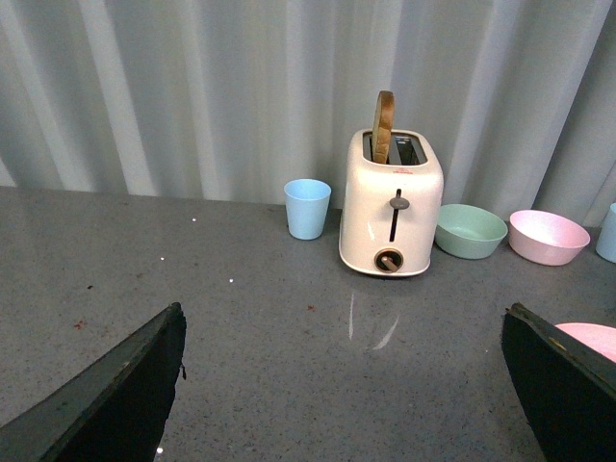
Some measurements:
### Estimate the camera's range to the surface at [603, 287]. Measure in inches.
22.4in

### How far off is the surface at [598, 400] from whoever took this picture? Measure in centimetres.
7.0cm

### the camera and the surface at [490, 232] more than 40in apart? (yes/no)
no

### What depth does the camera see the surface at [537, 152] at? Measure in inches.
24.8in

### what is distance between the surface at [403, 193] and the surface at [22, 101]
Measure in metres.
0.720m

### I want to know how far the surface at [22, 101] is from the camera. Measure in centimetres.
71.1cm

